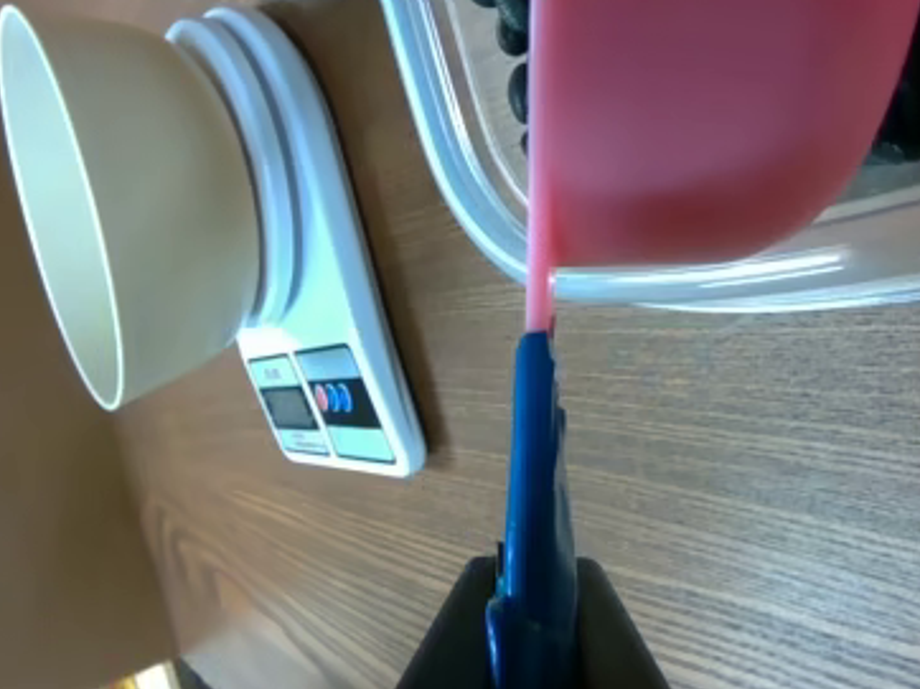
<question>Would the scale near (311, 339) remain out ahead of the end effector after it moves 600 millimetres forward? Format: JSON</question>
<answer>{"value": false}</answer>
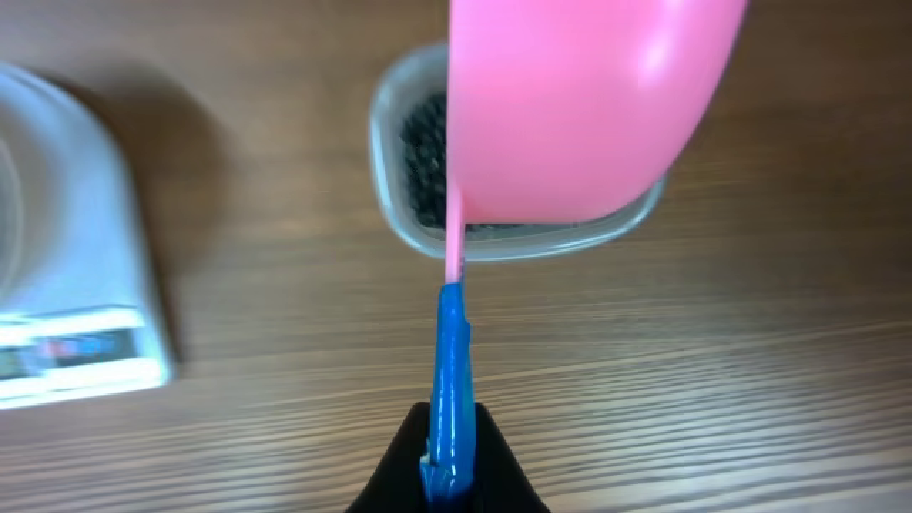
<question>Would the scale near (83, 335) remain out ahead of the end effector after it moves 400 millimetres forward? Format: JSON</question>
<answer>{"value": false}</answer>
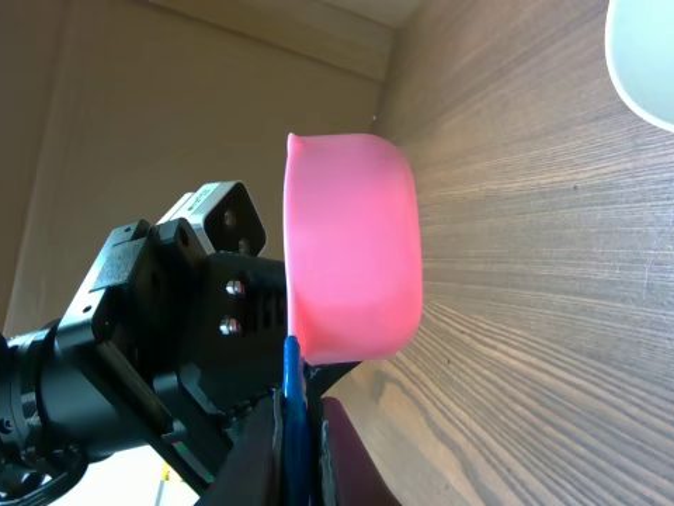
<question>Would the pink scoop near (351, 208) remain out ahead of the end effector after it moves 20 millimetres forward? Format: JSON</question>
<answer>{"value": true}</answer>
